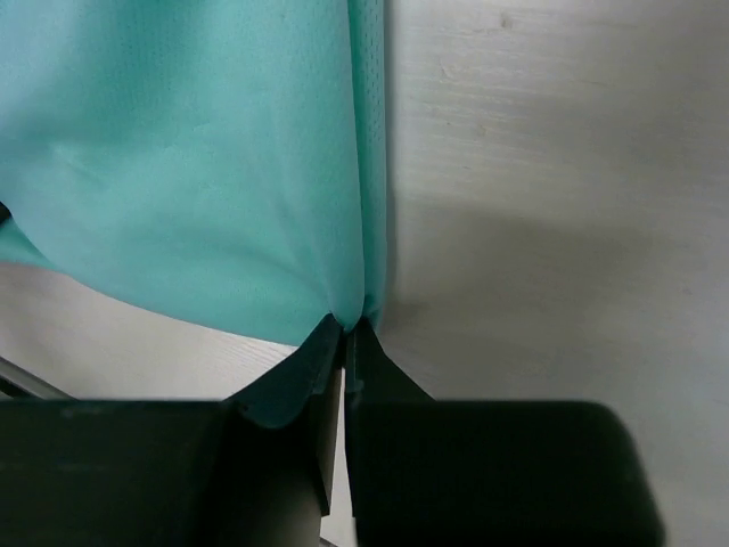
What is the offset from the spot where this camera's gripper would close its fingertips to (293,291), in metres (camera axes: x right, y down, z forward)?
(-0.018, -0.013, 0.004)

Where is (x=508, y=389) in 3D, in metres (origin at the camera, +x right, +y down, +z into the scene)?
(0.044, 0.034, 0.138)

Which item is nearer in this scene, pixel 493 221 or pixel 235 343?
pixel 493 221

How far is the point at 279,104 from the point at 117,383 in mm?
262

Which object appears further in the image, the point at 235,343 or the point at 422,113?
the point at 235,343

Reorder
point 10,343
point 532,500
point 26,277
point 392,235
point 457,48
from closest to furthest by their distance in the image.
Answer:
point 532,500 < point 457,48 < point 392,235 < point 26,277 < point 10,343

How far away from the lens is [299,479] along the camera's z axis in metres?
0.064

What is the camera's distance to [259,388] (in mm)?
87

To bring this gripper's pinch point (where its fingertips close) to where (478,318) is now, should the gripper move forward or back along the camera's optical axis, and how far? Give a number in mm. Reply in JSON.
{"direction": "back", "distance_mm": 22}

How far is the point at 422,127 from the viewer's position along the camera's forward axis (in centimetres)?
10.4

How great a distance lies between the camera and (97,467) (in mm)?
32

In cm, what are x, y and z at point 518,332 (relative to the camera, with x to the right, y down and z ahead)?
(4.3, 1.4, 12.4)

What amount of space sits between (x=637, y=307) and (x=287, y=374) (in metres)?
0.083

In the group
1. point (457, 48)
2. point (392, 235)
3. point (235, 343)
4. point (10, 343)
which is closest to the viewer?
point (457, 48)

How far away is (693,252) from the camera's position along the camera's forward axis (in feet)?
0.304

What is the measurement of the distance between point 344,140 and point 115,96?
0.266 feet

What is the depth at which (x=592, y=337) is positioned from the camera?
11.5 cm

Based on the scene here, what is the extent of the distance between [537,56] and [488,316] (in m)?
0.067

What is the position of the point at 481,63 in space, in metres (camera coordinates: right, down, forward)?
(0.024, -0.045, 0.091)

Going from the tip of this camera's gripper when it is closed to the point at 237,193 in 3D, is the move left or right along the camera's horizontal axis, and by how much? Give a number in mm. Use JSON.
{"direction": "left", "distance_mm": 33}

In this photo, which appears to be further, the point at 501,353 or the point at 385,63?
the point at 501,353

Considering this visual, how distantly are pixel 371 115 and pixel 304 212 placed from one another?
1.34 inches

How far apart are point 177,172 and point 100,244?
0.240ft

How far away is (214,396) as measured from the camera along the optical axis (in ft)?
0.780

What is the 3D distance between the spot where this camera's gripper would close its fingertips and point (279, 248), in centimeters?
3.4

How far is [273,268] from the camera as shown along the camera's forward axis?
151 mm

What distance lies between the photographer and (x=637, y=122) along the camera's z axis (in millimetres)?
85
